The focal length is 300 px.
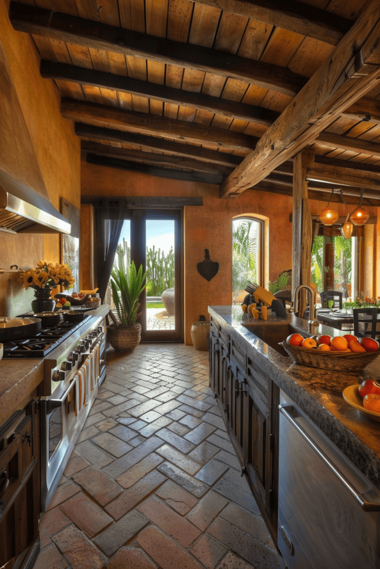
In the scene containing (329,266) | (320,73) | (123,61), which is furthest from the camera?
(329,266)

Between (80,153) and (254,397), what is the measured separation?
5238 mm

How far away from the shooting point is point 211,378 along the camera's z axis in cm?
328

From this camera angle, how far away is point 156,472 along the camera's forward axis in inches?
81.9

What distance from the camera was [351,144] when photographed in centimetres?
340

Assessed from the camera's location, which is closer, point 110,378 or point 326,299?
point 110,378

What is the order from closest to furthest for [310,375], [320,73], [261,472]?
[310,375] → [261,472] → [320,73]

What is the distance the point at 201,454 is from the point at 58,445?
105 centimetres

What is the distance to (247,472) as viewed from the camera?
187cm

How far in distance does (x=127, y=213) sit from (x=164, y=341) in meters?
2.54

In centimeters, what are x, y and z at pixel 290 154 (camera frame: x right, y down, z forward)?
(104, -135, 313)

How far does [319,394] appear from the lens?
1.02m

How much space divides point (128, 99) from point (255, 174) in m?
1.78

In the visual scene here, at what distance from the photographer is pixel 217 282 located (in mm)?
5676

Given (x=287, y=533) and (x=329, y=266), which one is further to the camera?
(x=329, y=266)

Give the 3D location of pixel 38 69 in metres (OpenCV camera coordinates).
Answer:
(-1.58, -2.25, 3.14)

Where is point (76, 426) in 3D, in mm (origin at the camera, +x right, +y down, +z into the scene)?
(-865, 1083, 2289)

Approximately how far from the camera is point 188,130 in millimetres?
3732

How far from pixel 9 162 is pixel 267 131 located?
2.48 m

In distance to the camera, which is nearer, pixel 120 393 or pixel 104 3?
pixel 104 3

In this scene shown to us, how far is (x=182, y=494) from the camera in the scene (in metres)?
1.88

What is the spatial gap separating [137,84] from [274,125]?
4.77 feet

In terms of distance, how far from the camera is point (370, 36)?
5.33 ft
